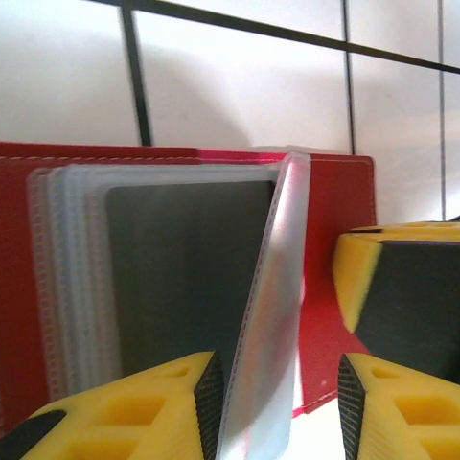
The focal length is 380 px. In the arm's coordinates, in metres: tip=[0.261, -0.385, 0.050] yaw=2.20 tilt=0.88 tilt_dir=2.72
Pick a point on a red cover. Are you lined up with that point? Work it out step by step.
Red cover: pixel (5, 326)
Going straight down, the gripper lands at: (209, 341)
Error right in the image ≈ -0.050 m
Error up in the image ≈ 0.015 m
Image right, in the arm's axes = (cos(yaw), sin(yaw)) = (cos(2.20), sin(2.20)) = (-0.589, 0.808)
Image up, in the arm's axes = (-sin(yaw), cos(yaw)) = (-0.808, -0.589)
Move = error right × image right + error up × image up = -0.050 × (-0.589, 0.808) + 0.015 × (-0.808, -0.589) = (0.017, -0.049) m
Goal = tip + move = (0.261, -0.385) + (0.017, -0.049) = (0.278, -0.434) m
Distance to move = √(0.017² + (-0.049)²) = 0.052 m
Lined up (within 0.02 m)? 0.052 ≥ 0.02, so no
